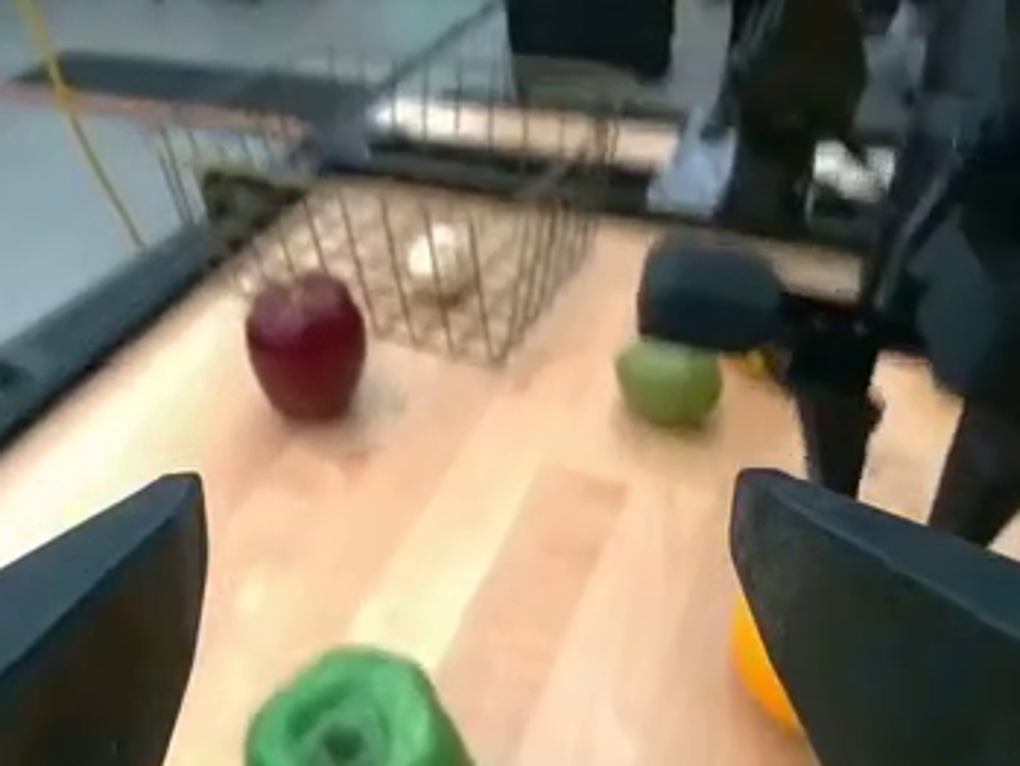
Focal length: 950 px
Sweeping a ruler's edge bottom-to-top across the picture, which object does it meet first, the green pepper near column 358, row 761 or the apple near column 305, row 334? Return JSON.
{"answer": "the green pepper"}
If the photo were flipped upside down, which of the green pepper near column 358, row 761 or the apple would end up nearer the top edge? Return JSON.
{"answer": "the green pepper"}
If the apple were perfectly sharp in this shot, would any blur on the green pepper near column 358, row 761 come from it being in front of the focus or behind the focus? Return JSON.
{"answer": "in front of the focus"}
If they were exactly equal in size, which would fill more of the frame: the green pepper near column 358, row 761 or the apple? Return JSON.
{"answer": "the green pepper"}
